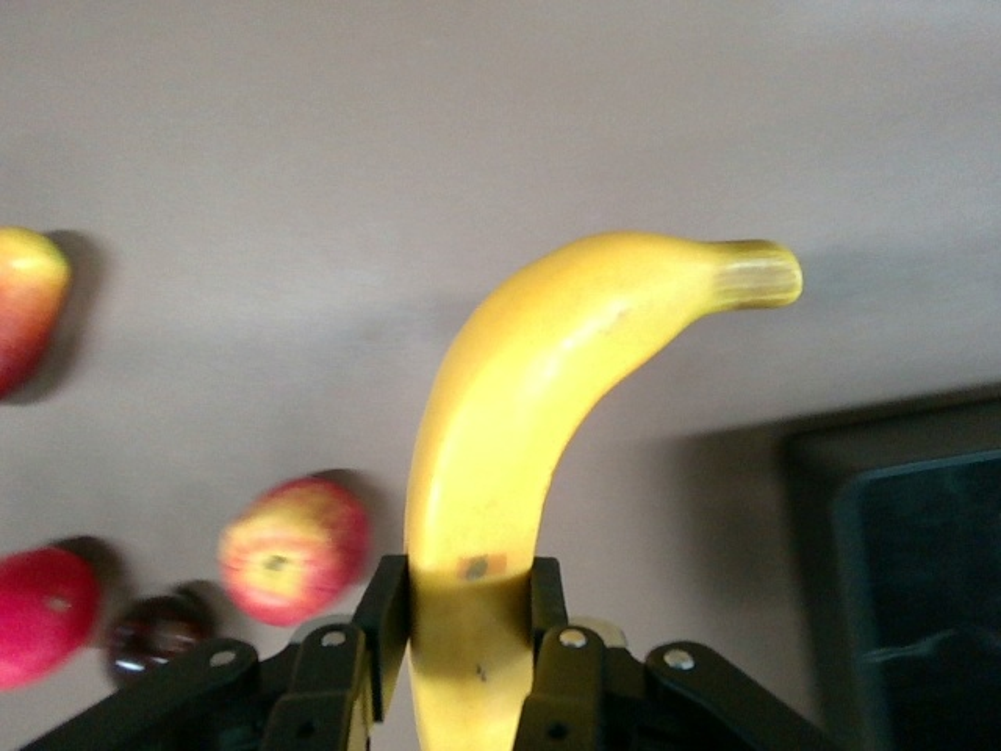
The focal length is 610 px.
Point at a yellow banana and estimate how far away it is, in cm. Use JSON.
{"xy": [532, 391], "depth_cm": 14.2}
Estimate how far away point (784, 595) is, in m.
0.344
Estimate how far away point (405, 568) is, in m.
0.153
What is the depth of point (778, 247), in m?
0.156
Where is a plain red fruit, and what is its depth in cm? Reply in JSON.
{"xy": [39, 614], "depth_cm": 33.4}
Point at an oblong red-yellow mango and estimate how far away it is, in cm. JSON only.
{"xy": [24, 298], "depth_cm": 32.7}
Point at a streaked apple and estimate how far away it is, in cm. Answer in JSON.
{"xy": [293, 548], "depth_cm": 30.2}
